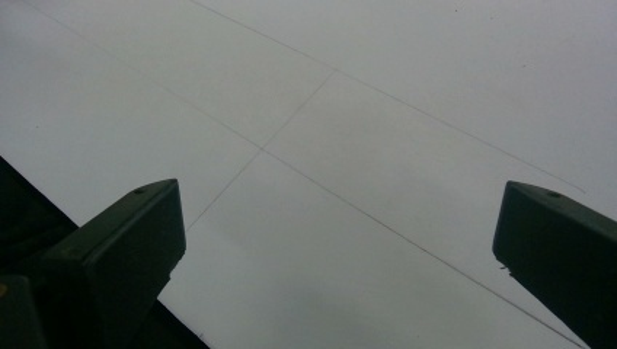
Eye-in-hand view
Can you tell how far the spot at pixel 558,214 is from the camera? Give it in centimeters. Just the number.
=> 7.1
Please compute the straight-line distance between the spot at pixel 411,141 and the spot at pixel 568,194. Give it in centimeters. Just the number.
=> 10.2
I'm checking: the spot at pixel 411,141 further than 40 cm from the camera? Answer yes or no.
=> No
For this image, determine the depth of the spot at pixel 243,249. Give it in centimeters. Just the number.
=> 18.8
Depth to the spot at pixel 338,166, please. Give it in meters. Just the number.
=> 0.213
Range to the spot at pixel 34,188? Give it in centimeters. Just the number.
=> 21.1
